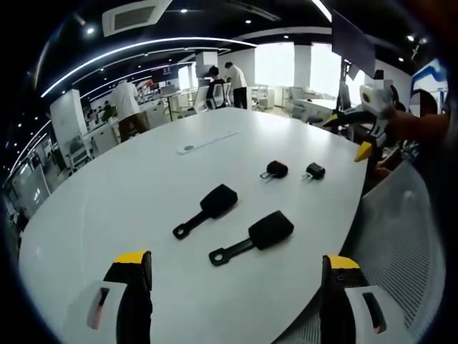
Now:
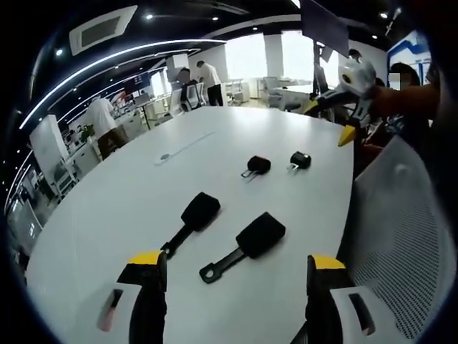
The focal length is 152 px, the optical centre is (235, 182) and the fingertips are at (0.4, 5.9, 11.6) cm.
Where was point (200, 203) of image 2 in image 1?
[219, 193]
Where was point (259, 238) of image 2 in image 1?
[269, 232]
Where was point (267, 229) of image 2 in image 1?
[277, 226]
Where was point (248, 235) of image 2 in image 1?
[259, 228]
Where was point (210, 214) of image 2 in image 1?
[227, 205]
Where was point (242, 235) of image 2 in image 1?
[254, 227]
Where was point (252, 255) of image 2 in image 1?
[260, 246]
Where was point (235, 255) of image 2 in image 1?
[245, 244]
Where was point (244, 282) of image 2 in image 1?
[250, 269]
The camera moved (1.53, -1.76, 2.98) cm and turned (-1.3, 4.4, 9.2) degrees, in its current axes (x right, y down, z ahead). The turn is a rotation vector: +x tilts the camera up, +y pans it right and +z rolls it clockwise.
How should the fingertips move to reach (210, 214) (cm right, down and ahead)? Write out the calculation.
Match in image 1: (227, 205)
Lens distortion: too large to triangulate
Depth ~ 29.0 cm
Right of the camera ~ -5.0 cm
Down from the camera ~ 6.3 cm
Offset = (right, down, depth) - fingertips = (-5.0, 6.3, 29.0) - (0.4, 5.9, 11.6) = (-5.4, 0.4, 17.4) cm
Between the fingers? no
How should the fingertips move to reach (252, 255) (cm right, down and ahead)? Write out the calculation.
Match in image 1: (260, 246)
Lens distortion: too large to triangulate
Depth ~ 21.5 cm
Right of the camera ~ 2.6 cm
Down from the camera ~ 11.3 cm
Offset = (right, down, depth) - fingertips = (2.6, 11.3, 21.5) - (0.4, 5.9, 11.6) = (2.2, 5.4, 9.9) cm
Between the fingers? no
